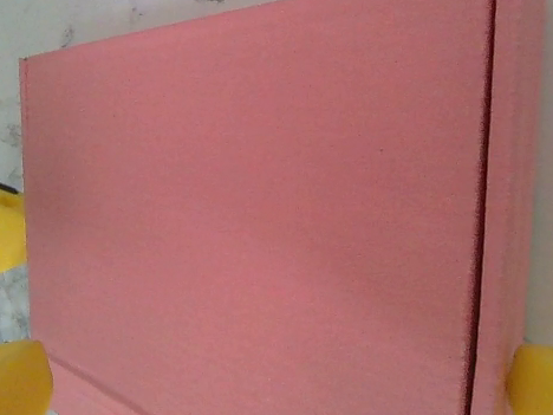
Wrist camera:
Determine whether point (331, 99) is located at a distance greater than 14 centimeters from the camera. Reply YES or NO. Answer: NO
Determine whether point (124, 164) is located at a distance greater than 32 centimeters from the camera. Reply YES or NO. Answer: NO
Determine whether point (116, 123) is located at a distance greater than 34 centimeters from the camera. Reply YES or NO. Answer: NO
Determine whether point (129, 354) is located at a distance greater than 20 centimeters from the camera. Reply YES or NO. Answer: NO
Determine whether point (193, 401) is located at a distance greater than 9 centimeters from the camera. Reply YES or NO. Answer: YES
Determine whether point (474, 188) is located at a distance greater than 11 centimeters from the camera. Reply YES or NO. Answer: NO
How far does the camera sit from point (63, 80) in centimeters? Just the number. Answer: 17.6
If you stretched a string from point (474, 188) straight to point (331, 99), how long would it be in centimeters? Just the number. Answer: 3.6
